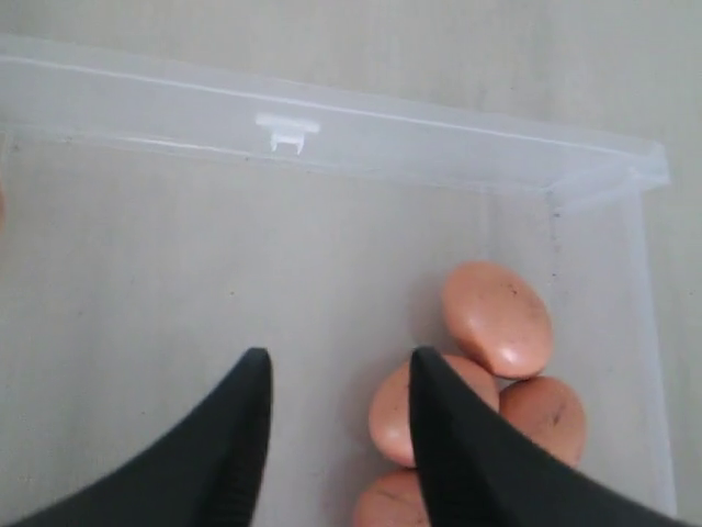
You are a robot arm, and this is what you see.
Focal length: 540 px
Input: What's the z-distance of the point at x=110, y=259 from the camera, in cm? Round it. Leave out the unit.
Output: 24
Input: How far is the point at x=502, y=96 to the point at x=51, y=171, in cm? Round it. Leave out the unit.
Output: 25
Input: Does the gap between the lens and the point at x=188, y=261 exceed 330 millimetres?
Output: No
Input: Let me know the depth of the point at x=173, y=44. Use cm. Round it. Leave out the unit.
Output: 27
